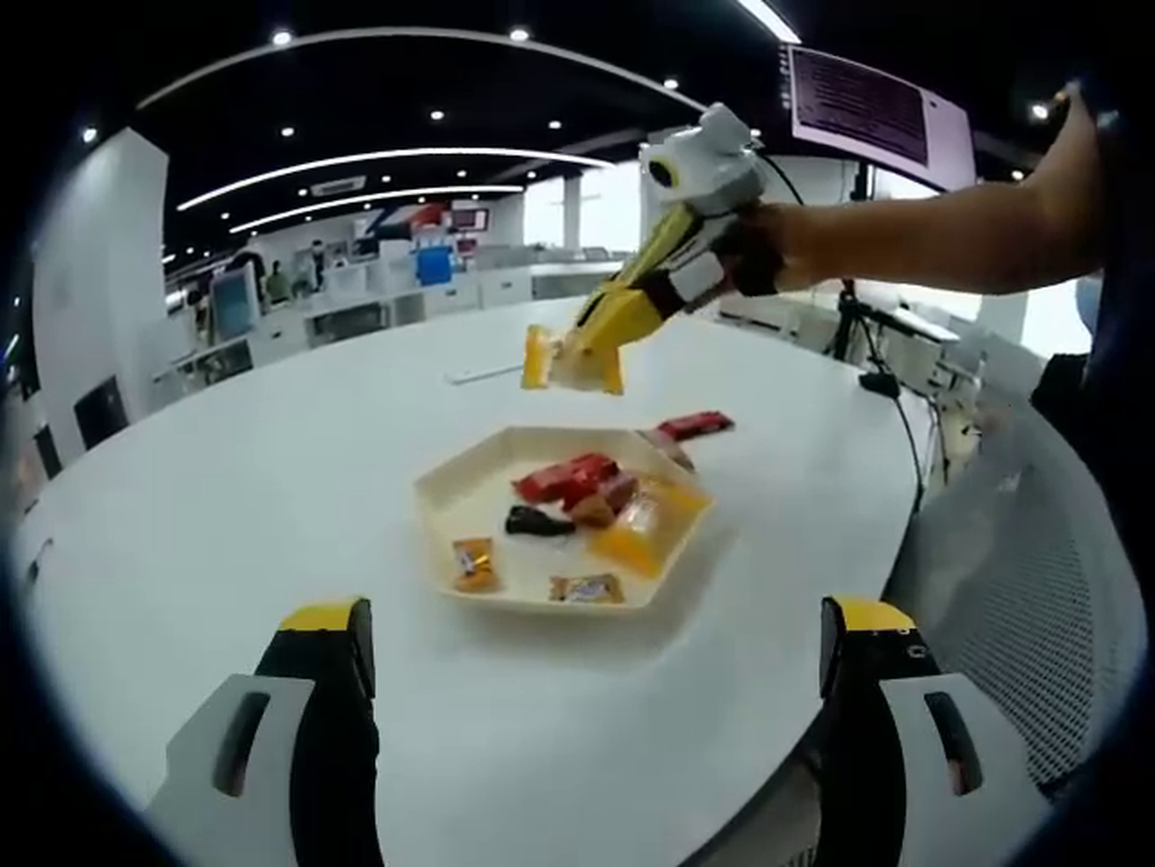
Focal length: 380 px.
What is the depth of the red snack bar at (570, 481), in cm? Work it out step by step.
Physical span ≈ 8.2 cm
Opposite edges: (522, 497), (615, 467)
Span in pixels = √((615 - 522)² + (497 - 467)²) = 98 px
Distance = focal length · physical span / span in pixels = 380 · 8.2 / 98 = 31.8 cm
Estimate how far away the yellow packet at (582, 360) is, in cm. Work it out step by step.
Physical span ≈ 6.0 cm
Opposite edges: (525, 357), (619, 362)
Span in pixels = √((619 - 525)² + (362 - 357)²) = 94 px
Distance = focal length · physical span / span in pixels = 380 · 6.0 / 94 = 24.3 cm
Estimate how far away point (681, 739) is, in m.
0.140
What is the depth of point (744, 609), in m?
0.212
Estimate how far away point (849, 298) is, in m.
0.774
